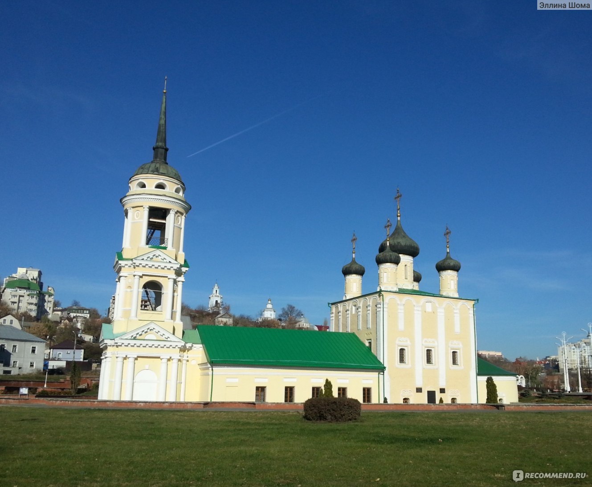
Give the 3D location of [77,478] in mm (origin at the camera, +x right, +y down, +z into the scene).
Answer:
(-3897, 4199, 9891)

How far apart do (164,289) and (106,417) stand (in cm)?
1242

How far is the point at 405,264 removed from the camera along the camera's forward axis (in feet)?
139

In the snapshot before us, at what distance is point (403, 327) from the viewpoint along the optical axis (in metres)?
37.5

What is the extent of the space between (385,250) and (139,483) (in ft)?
108

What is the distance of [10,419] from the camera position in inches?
709

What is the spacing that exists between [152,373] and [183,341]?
2.32m

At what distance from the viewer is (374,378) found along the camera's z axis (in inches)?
1398

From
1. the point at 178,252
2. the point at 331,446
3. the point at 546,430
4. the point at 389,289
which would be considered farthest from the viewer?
the point at 389,289

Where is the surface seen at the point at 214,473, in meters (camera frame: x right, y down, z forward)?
(-1.56, 4.40, 10.62)

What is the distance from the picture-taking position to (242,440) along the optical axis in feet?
48.7

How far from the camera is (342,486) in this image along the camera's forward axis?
388 inches

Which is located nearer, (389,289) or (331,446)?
(331,446)

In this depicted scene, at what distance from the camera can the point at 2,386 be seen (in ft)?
123

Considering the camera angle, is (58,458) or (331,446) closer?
(58,458)

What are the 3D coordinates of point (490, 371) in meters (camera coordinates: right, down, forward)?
(13.98, 9.23, 39.88)

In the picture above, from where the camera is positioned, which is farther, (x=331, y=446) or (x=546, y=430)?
(x=546, y=430)

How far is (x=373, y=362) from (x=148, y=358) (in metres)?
14.3

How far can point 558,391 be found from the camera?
50531mm

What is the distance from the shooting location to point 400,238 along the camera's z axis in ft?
140

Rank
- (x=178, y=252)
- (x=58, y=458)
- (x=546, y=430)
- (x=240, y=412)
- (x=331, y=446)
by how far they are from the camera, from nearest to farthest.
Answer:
(x=58, y=458) < (x=331, y=446) < (x=546, y=430) < (x=240, y=412) < (x=178, y=252)

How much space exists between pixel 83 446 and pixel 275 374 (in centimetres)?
1993

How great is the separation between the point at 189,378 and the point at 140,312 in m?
5.00
